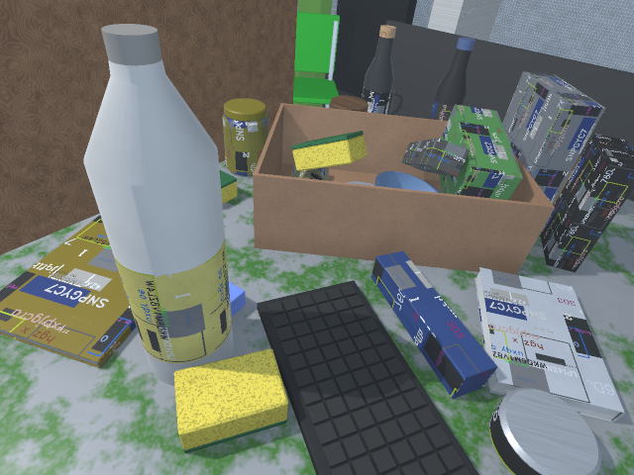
farther from camera: the surface at 376,105 or the sponge near 229,399?
=> the surface at 376,105
Quick one: depth of the bottle near 380,73? Roughly is fine.
=> around 773 millimeters
Can you tell how far the surface at 103,328 is from the camera? Roughly is fine.
=> around 414 millimeters
What's the camera's distance to the box near 588,202? Roughly is fine.
=> around 510 millimeters
What's the camera depth reading for the surface at 173,124? Roughly is fine.
=> around 242 millimeters
